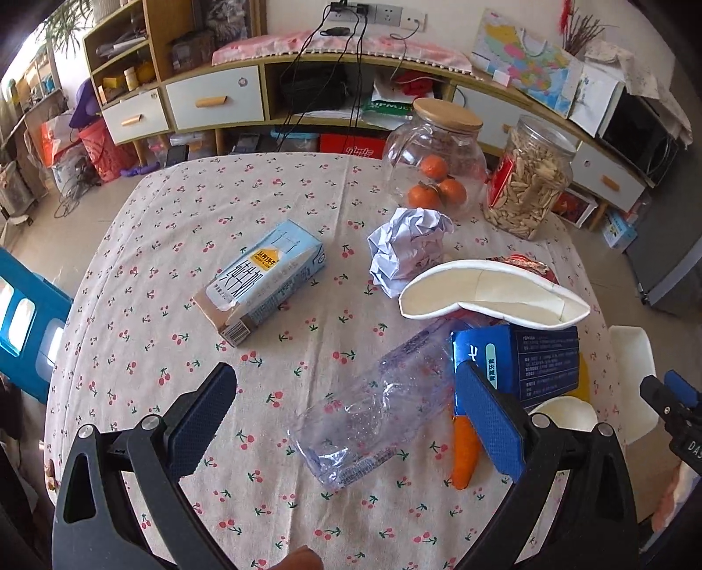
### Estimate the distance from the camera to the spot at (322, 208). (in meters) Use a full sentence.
Seen from the camera, the spot at (322, 208) lies at a depth of 0.310 m.

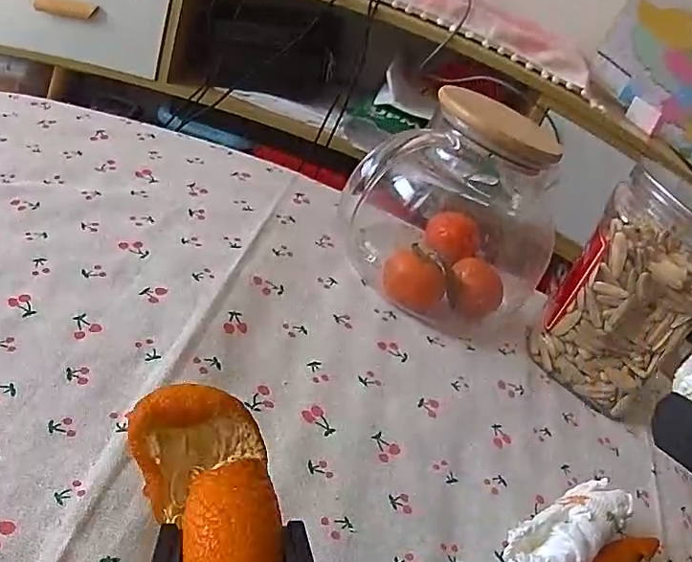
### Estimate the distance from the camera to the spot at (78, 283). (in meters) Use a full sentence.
Seen from the camera, the spot at (78, 283) lies at a depth of 0.284 m.

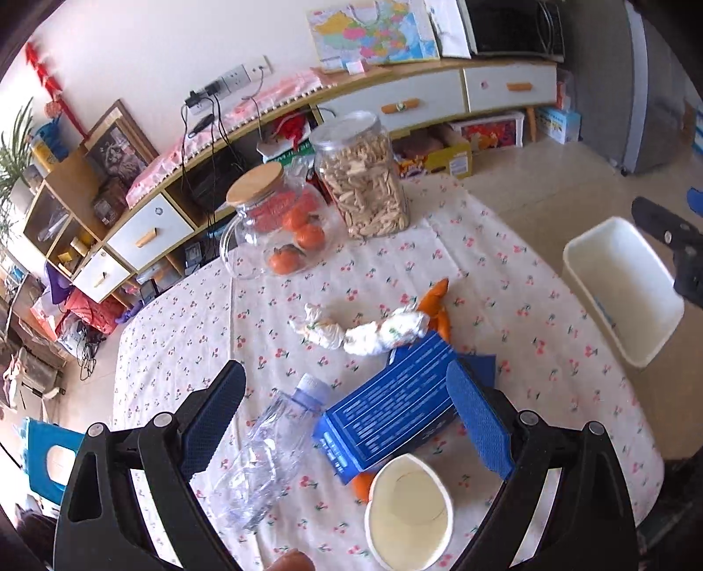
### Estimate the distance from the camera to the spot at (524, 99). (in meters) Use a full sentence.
Seen from the camera, the spot at (524, 99) lies at a depth of 0.646 m.

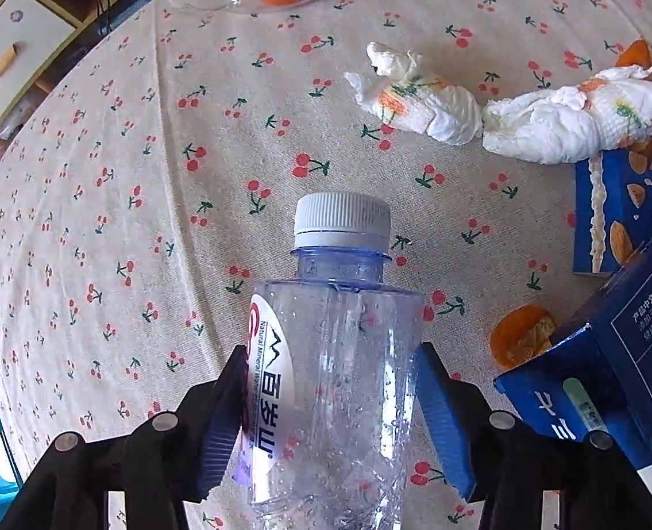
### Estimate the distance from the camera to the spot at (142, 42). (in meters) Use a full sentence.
Seen from the camera, the spot at (142, 42) lies at a depth of 0.206 m.

